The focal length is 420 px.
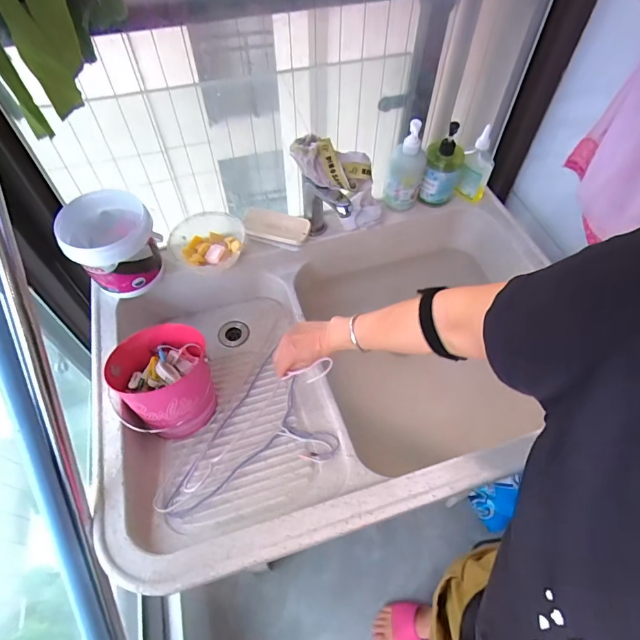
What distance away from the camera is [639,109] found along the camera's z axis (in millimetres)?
622

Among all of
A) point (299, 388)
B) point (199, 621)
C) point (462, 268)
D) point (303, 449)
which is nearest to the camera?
point (303, 449)

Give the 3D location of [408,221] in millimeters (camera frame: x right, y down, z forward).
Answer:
(182, -202, 874)

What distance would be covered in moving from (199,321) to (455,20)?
0.78 meters

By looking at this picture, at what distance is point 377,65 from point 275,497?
81.1 cm

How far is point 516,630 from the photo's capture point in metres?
0.23

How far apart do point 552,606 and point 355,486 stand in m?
0.40

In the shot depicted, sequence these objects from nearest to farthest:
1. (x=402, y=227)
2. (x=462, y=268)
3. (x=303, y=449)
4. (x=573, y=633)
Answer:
(x=573, y=633) < (x=303, y=449) < (x=402, y=227) < (x=462, y=268)

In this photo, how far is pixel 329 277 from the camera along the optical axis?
36.77 inches

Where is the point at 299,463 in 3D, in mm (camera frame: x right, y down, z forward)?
(-31, 219, 649)

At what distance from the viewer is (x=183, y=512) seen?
605mm

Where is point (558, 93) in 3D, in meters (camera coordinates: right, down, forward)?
(0.441, -0.419, 0.784)

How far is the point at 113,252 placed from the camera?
687 mm

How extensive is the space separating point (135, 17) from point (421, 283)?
2.397 ft

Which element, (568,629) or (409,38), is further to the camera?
(409,38)

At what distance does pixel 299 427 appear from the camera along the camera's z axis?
700 mm

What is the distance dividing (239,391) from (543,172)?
75.0cm

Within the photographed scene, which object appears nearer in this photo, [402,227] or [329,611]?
[402,227]

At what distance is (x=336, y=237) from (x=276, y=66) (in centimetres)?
33.9

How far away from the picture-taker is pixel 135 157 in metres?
0.90

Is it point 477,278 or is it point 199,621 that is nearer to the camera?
point 477,278

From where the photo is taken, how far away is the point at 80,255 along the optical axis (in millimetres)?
674

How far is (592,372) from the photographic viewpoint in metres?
0.24
